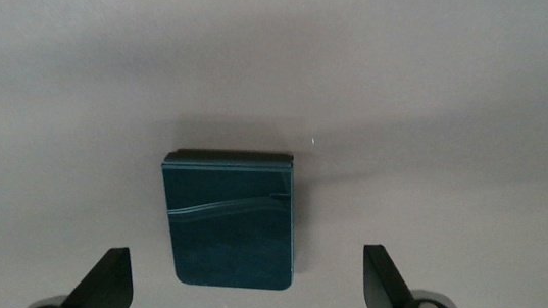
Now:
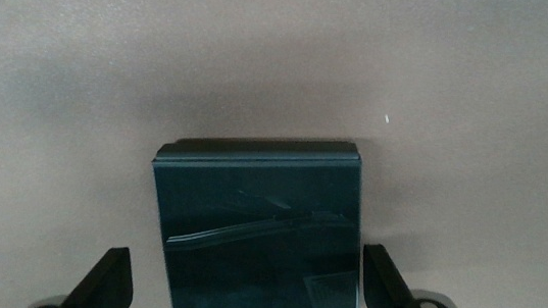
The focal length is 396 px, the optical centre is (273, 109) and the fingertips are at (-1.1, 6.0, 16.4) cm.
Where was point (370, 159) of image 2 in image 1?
[304, 165]
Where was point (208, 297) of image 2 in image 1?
[197, 251]
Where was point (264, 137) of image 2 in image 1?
[235, 149]
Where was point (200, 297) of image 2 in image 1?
[192, 251]
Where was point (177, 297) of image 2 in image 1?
[176, 250]
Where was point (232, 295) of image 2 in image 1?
[212, 250]
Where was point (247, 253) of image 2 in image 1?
[222, 224]
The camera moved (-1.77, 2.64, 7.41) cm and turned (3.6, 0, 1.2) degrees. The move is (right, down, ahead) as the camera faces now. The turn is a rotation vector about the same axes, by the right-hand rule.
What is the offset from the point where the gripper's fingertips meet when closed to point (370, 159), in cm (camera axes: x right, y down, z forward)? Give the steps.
Match in image 1: (304, 165)
Lens distortion: small
Without the rotation = (304, 165) rotated by (-3.6, 0, -1.2) degrees = (306, 190)
Disparity in x = 306 − 370 = -64 px
Pixels from centre = 306 − 273 = 33 px
Depth = (focal length × move right − pixels from centre × move ahead) ÷ disparity = (396 × (-1.77) − 33 × 7.41) ÷ (-64) = (-700.92 − 244.53) ÷ (-64) = -945.45 ÷ (-64) = 14.8 cm
Right of the camera = (x − centre x) × depth ÷ focal length = (370 − 273) × 14.8 ÷ 396 = 3.6 cm
Down from the camera = (y − centre y) × depth ÷ focal length = (159 − 109) × 14.8 ÷ 396 = 1.9 cm
From the fingertips = (right, down, depth) − fingertips = (3.6, 1.9, 14.8) − (-1.1, 6.0, 16.4) = (4.7, -4.1, -1.6) cm
Would the fingertips close on that exact spot? no
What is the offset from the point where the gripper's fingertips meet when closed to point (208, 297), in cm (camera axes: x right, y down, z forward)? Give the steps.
Match in image 1: (197, 251)
Lens distortion: small
Without the rotation = (197, 251) rotated by (-3.6, 0, -1.2) degrees = (198, 281)
Disparity in y = 281 − 297 = -16 px
Pixels from centre = 281 − 109 = 172 px
Depth = (focal length × move down − pixels from centre × move ahead) ÷ disparity = (396 × 2.64 − 172 × 7.41) ÷ (-16) = (1045.44 − 1274.52) ÷ (-16) = -229.08 ÷ (-16) = 14.3 cm
Right of the camera = (x − centre x) × depth ÷ focal length = (208 − 273) × 14.3 ÷ 396 = -2.3 cm
Down from the camera = (y − centre y) × depth ÷ focal length = (297 − 109) × 14.3 ÷ 396 = 6.8 cm
From the fingertips = (right, down, depth) − fingertips = (-2.3, 6.8, 14.3) − (-1.1, 6.0, 16.4) = (-1.2, 0.8, -2.1) cm
Would the fingertips close on that exact spot? maybe
